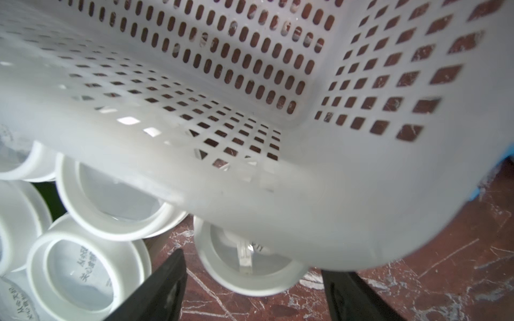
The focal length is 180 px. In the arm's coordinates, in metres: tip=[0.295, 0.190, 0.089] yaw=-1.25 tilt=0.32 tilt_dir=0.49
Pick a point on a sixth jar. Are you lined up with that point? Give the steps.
Sixth jar: at (244, 264)
Going straight down, the gripper lands at: (254, 249)
Offset right in the image ≈ -0.006 m
Offset up in the image ≈ -0.008 m
Image right, in the arm's axes = (cos(yaw), sin(yaw)) = (cos(-1.25), sin(-1.25)) = (0.315, -0.949)
Image up, in the arm's axes = (-sin(yaw), cos(yaw)) = (0.949, 0.315)
Move = offset right * image right + offset up * image up = -0.006 * (0.315, -0.949) + (-0.008) * (0.949, 0.315) = (-0.009, 0.003) m
Goal = tip + move = (0.295, 0.190) + (-0.009, 0.003) = (0.286, 0.193) m
Distance to move = sqrt((-0.009)^2 + 0.003^2) = 0.009 m
Lined up (within 0.02 m)? 0.009 < 0.02, so yes
